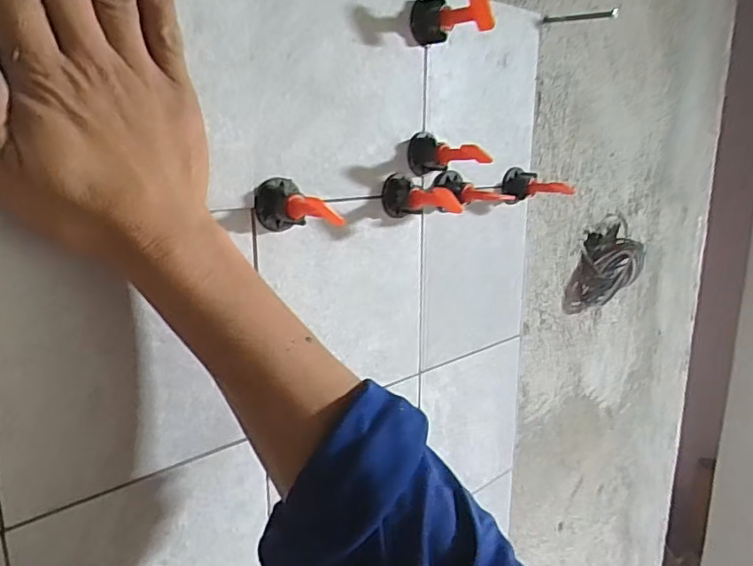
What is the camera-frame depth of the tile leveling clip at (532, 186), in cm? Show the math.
Opposite edges: (505, 172), (572, 194)
True span parallel to the image plane: about 6.2 cm
Apparent span = sqrt((572 - 505)^2 + (194 - 172)^2) = 71 px
Focal length: about 570 px
Depth = focal length * true span / apparent span = 570 * 6.2 / 71 = 49.8 cm
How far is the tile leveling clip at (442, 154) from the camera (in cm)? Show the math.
Opposite edges: (409, 168), (488, 154)
True span parallel to the image plane: about 5.8 cm
Apparent span = sqrt((488 - 409)^2 + (168 - 154)^2) = 80 px
Depth = focal length * true span / apparent span = 570 * 5.8 / 80 = 41.3 cm
